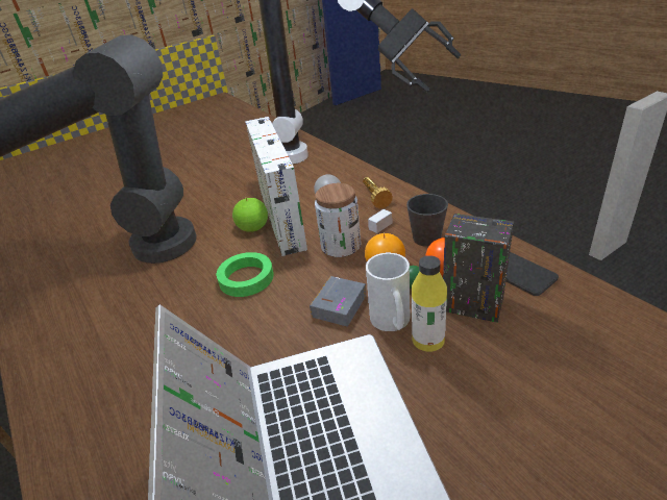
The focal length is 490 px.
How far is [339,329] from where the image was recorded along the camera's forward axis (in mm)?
832

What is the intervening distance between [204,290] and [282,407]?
0.344 m

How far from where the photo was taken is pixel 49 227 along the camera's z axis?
3.986ft

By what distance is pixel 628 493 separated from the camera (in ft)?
1.875

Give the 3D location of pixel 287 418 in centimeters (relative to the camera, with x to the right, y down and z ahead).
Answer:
(-6.5, 23.6, 68.6)

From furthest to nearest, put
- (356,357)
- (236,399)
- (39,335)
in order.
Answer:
(39,335)
(356,357)
(236,399)

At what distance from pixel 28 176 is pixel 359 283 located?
1172 millimetres

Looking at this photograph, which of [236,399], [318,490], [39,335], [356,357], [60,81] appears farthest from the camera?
[39,335]

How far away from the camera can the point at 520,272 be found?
2.918 feet

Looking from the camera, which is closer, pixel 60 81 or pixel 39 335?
pixel 60 81

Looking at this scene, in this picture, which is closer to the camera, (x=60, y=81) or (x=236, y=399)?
(x=236, y=399)

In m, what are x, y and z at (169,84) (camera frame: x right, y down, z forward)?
(-0.608, -0.611, 1.812)

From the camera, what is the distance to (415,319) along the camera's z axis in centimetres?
74.9

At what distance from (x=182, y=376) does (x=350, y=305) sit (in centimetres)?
32.4

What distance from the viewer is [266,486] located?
1.969 feet

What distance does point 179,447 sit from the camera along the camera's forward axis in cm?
51.3

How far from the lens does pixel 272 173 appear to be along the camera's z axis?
90.8 cm

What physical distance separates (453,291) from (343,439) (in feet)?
0.993

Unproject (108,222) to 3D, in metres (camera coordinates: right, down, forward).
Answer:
(-0.553, -0.068, 1.206)

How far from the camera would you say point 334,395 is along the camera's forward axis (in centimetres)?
70.9

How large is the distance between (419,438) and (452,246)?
285 millimetres

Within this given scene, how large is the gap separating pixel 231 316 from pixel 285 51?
691 millimetres
